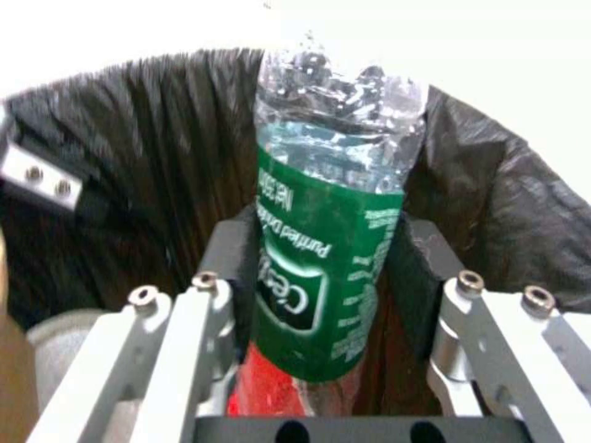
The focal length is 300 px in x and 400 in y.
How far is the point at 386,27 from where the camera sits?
0.509 metres

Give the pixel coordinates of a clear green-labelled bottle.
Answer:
[327, 264]

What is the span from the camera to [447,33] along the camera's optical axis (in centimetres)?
43.9

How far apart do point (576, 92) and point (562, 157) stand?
0.184 feet

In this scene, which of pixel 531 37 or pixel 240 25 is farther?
pixel 240 25

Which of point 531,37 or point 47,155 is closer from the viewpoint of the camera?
point 47,155

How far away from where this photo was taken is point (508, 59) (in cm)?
38.8

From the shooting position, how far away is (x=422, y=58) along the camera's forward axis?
0.470 metres

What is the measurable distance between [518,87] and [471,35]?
83 millimetres

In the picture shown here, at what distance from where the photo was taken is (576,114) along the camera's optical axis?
0.348 metres

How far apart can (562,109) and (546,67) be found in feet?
0.141

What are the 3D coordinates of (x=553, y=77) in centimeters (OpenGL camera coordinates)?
(31.2, 13.0, -35.9)

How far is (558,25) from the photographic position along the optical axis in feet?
1.149

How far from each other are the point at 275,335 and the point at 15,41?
596 mm

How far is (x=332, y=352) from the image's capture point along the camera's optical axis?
11.6 centimetres

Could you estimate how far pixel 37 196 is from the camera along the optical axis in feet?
0.408

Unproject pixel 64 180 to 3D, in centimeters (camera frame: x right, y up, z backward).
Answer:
(-10.1, 1.3, -13.0)

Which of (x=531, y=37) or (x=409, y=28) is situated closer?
(x=531, y=37)
